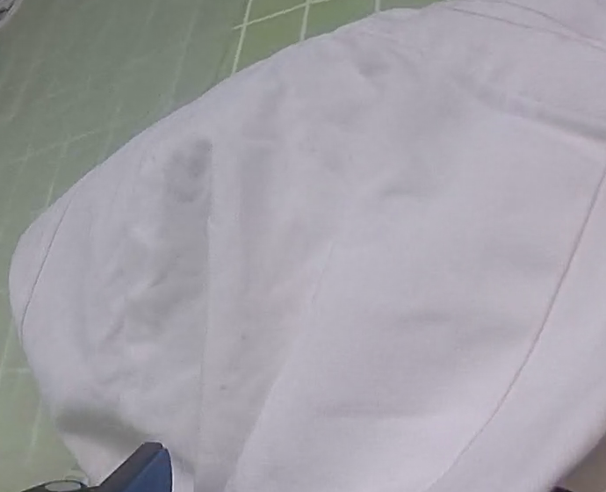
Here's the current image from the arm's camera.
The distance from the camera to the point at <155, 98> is 35.0cm.
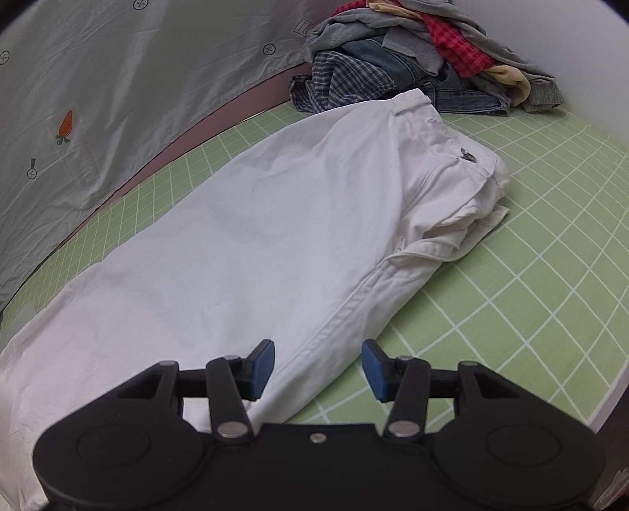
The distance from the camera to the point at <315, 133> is 32.1cm.
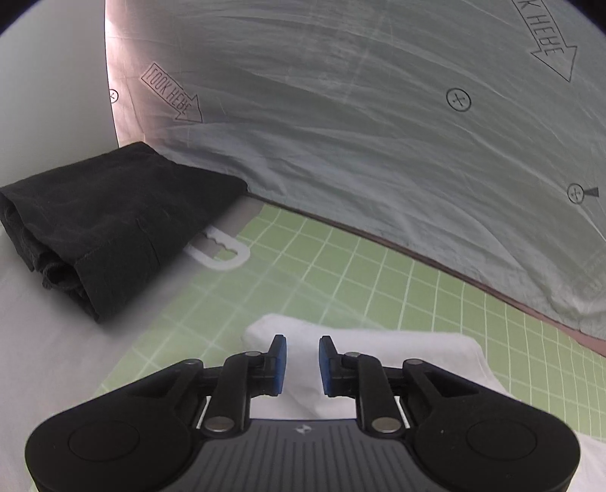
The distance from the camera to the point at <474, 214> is 31.2cm.
